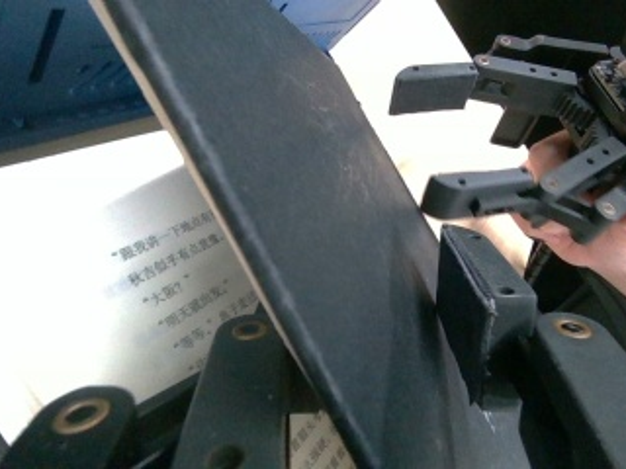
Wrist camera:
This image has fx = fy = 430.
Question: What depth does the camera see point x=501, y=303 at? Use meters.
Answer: 0.070 meters

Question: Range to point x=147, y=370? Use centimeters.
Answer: 9.3 centimeters

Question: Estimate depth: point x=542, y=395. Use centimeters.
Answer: 6.4 centimeters

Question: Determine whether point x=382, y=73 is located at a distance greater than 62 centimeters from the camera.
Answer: no

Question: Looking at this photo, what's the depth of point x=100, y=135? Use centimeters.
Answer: 13.9 centimeters

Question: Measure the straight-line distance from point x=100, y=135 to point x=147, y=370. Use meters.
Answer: 0.082 meters

